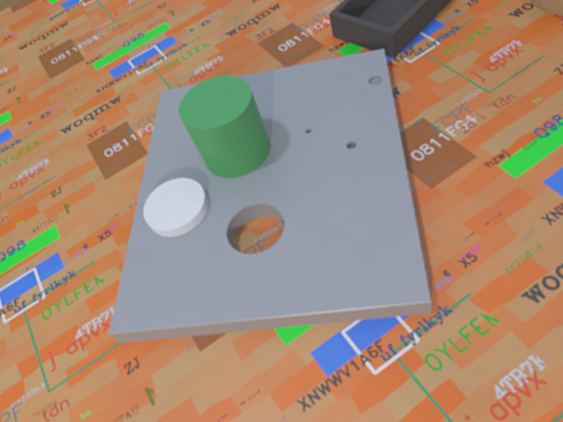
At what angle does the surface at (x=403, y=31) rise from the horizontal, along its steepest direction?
about 89 deg

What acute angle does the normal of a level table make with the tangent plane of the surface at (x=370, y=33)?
about 0 deg

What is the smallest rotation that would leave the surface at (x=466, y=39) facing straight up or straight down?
about 0 deg

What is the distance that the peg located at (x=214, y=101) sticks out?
about 2 inches

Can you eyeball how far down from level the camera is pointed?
about 52 deg

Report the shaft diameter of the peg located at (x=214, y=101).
about 2 inches

